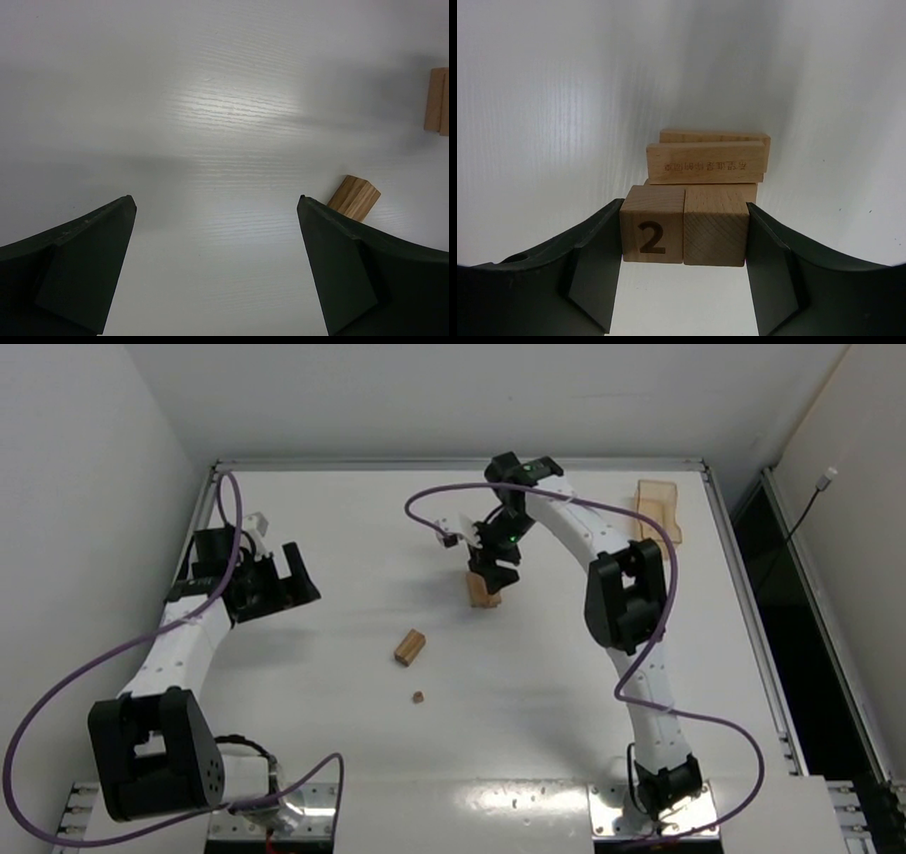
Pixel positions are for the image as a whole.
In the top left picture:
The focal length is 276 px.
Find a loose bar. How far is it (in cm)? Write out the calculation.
Position in the image: (354, 198)
Endpoints: (339, 188), (370, 208)
Apparent size = √((370 − 339)² + (208 − 188)²) = 37 px
Physical size ≈ 4.0 cm
Distance from the camera = focal length × physical size / apparent size = 276 × 4.0 / 37 = 29.8 cm
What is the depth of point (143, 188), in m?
0.246
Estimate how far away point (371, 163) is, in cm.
33.1
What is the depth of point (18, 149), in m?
0.208
